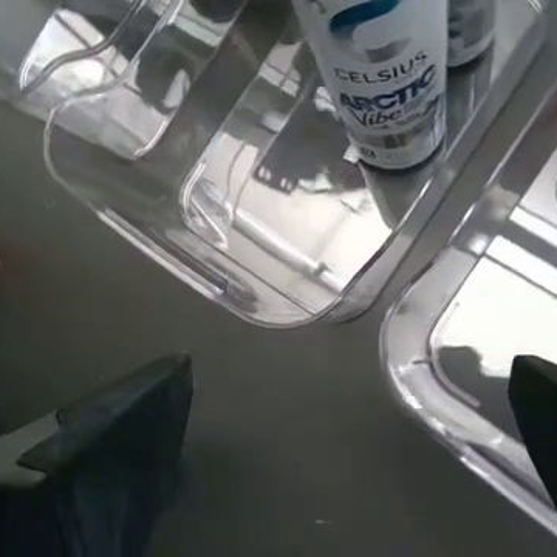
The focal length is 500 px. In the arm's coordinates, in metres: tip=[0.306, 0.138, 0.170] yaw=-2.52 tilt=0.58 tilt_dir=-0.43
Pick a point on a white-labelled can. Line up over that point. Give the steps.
White-labelled can: at (376, 39)
Going straight down, the gripper lands at: (424, 356)
Gap right in the picture ≈ -0.002 m
Gap up in the picture ≈ 0.114 m
Picture right, in the arm's axes = (cos(yaw), sin(yaw)) = (cos(-2.52), sin(-2.52)) = (-0.813, -0.582)
Picture up, in the arm's axes = (-sin(yaw), cos(yaw)) = (0.582, -0.813)
Move = gap right * picture right + gap up * picture up = -0.002 * (-0.813, -0.582) + 0.114 * (0.582, -0.813) = (0.068, -0.092) m
Goal = tip + move = (0.306, 0.138) + (0.068, -0.092) = (0.374, 0.046) m
Length of the move = sqrt(0.068^2 + (-0.092)^2) = 0.114 m
Lined up before the move (within 0.02 m)? 0.114 >= 0.02, so no
